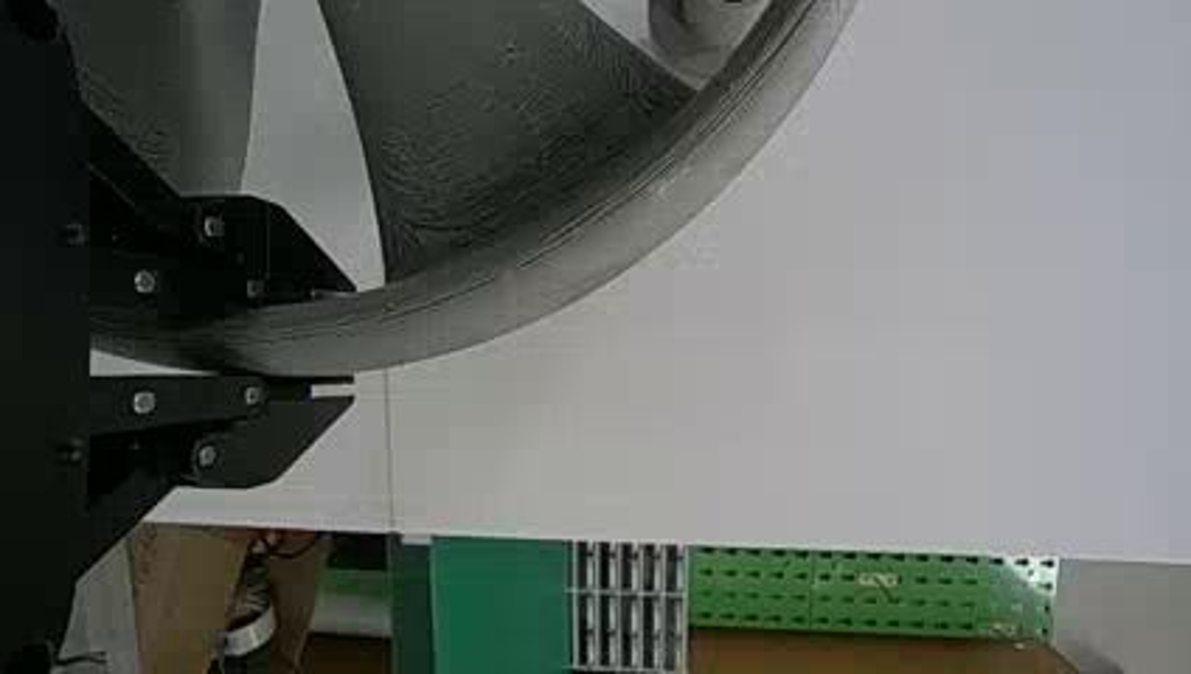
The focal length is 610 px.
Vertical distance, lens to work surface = 367 mm
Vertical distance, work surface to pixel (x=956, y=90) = 0 mm
